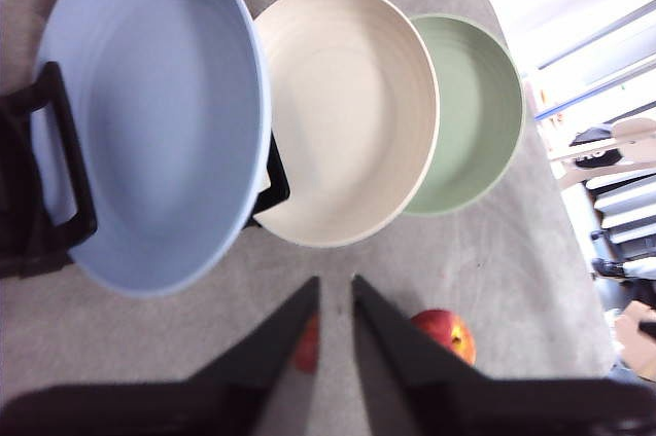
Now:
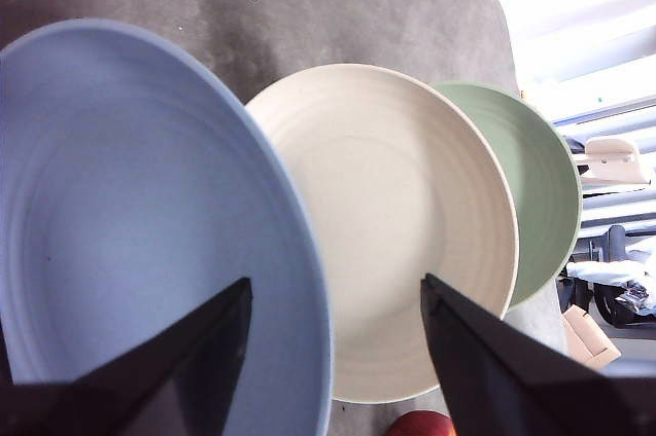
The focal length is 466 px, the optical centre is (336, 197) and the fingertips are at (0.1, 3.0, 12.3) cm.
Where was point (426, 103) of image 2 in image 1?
[374, 8]
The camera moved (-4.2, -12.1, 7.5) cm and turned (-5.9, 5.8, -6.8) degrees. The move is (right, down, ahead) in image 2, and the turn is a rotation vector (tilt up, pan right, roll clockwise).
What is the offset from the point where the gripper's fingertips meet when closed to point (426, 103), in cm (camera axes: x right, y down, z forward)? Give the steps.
Match in image 1: (374, 8)
Lens distortion: small
With the camera's turn undone = (374, 8) rotated by (5.9, -5.8, 6.8) degrees = (353, -46)
Parallax in y = -46 - 103 = -149 px
Pixels from centre = -46 - 197 = -243 px
Depth = (focal length × move down - pixels from centre × move ahead) / parallax = (466 × (-12.1) - (-243) × 7.5) / (-149) = (-5638.6 - (-1822.5)) / (-149) = -3816.1 / (-149) = 25.6 cm
Right of the camera = (x - centre x) × depth / focal length = (426 - 336) × 25.6 / 466 = 4.9 cm
Down from the camera = (y - centre y) × depth / focal length = (103 - 197) × 25.6 / 466 = -5.2 cm
From the fingertips = (right, down, depth) - fingertips = (4.9, -5.2, 25.6) - (0.1, 3.0, 12.3) = (4.8, -8.2, 13.3) cm
Between the fingers? no
